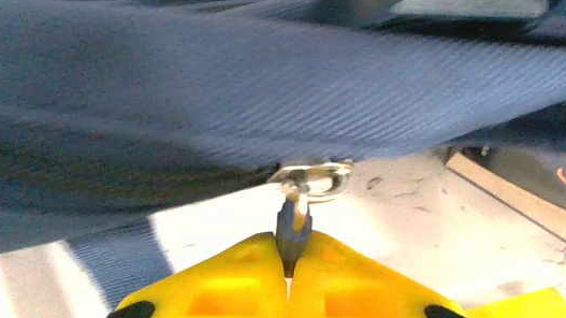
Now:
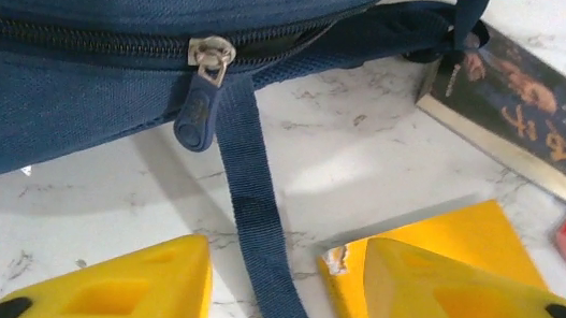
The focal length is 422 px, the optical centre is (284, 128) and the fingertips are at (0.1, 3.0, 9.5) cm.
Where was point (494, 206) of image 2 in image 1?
[555, 296]
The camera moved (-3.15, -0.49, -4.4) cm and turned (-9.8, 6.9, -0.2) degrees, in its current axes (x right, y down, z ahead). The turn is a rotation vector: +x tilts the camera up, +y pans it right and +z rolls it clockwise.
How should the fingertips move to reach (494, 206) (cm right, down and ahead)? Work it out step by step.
In image 1: (555, 296)
Lens distortion: small
Corrected for the turn = (555, 296) rotated by (9.8, -6.9, 0.2) degrees = (477, 210)
Parallax in x = 477 - 494 = -17 px
Pixels from centre = 477 - 284 = 193 px
Depth = (focal length * move right - pixels from centre * move ahead) / parallax = (422 * (-3.15) - 193 * (-4.4)) / (-17) = (-1329.3 - (-849.2)) / (-17) = -480.1 / (-17) = 28.2 cm
Right of the camera = (x - centre x) * depth / focal length = (494 - 284) * 28.2 / 422 = 14.0 cm
Down from the camera = (y - centre y) * depth / focal length = (206 - 128) * 28.2 / 422 = 5.2 cm
Offset = (right, down, depth) - fingertips = (14.0, 5.2, 28.2) - (0.1, 3.0, 9.5) = (13.9, 2.2, 18.7) cm
Between the fingers? no
